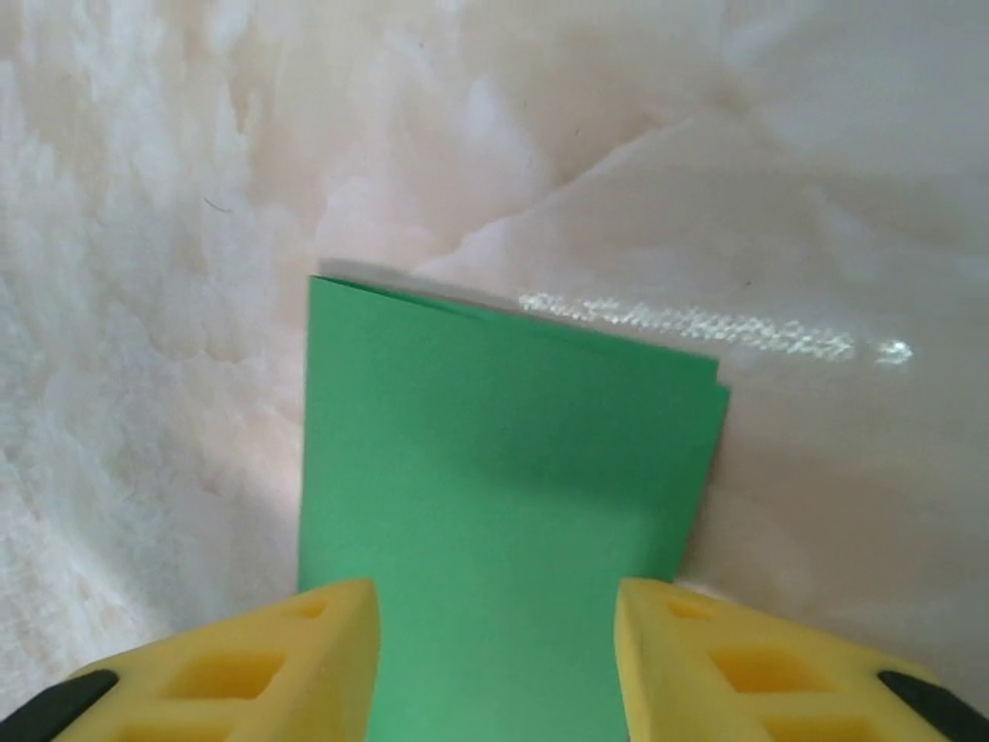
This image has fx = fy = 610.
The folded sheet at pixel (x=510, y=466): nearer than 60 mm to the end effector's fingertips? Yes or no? yes
